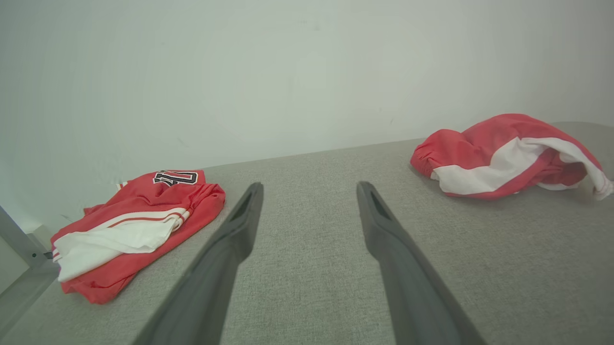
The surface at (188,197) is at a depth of 322 mm.
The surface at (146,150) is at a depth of 640 mm.
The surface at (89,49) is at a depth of 523 mm.
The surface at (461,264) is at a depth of 221 mm.
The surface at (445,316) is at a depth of 56 mm.
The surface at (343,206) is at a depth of 307 mm.
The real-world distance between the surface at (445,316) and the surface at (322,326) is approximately 165 mm.
